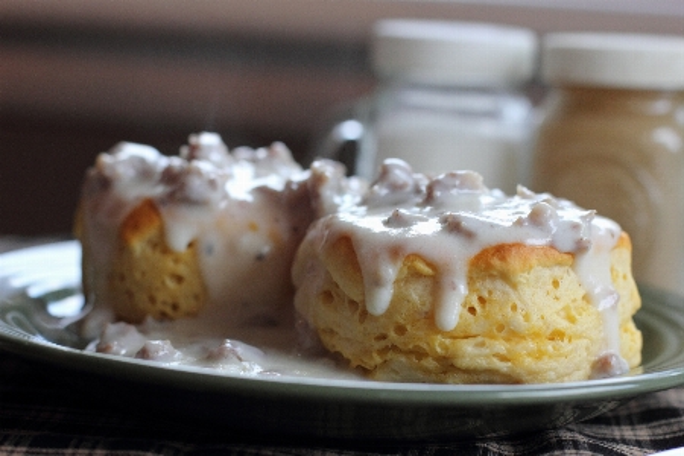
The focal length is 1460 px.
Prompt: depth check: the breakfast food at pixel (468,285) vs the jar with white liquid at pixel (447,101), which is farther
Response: the jar with white liquid

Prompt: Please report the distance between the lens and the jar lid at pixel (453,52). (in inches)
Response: 19.1 in

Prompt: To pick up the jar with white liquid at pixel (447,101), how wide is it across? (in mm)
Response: 67 mm

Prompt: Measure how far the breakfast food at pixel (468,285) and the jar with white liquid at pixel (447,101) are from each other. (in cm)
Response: 21.1 cm

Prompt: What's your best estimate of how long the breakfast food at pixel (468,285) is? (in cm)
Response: 7.4 cm

